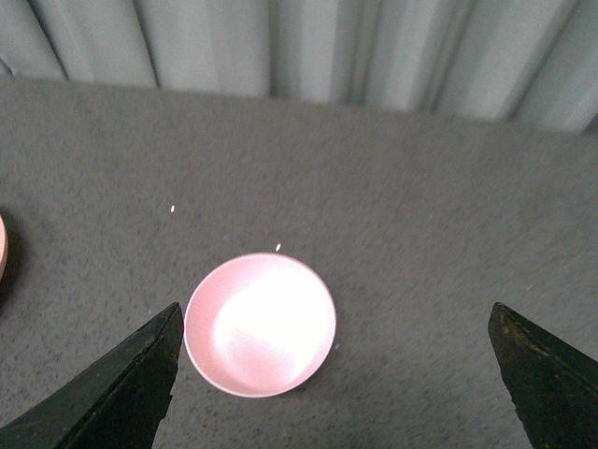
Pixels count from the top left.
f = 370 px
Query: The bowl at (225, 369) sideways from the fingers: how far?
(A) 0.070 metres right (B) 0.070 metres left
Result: (B)
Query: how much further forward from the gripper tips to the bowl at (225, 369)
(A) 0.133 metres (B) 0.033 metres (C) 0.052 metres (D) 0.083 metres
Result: (A)
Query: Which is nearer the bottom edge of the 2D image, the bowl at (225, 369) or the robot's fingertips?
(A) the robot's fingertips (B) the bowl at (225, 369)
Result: (B)
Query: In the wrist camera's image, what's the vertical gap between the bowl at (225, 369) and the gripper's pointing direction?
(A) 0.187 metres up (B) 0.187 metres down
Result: (B)
